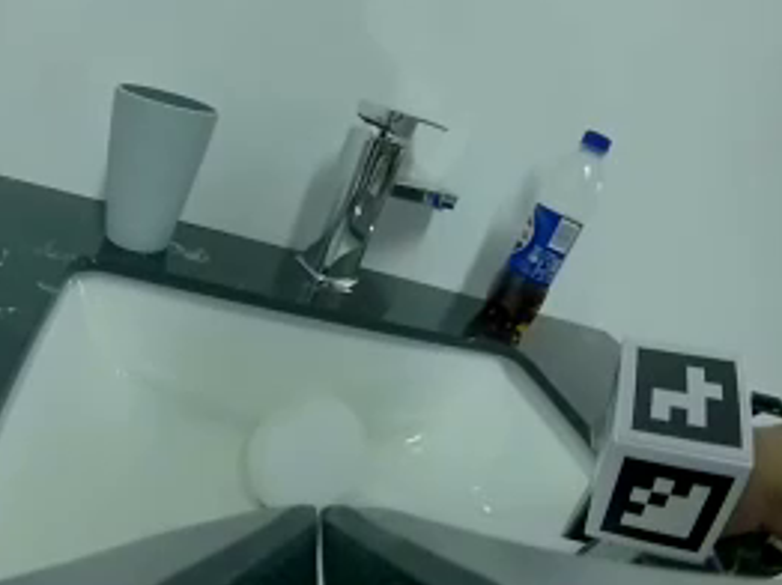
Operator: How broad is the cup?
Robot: Somewhere near 6.9 centimetres.
